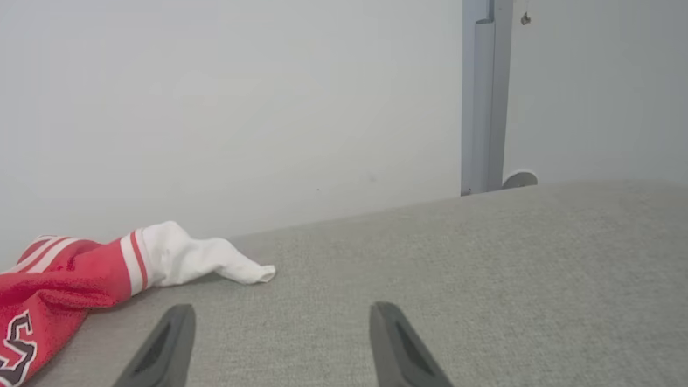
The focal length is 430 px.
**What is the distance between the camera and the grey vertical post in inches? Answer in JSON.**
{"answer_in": 21.7}

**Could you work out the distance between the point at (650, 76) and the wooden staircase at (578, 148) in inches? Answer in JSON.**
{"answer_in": null}

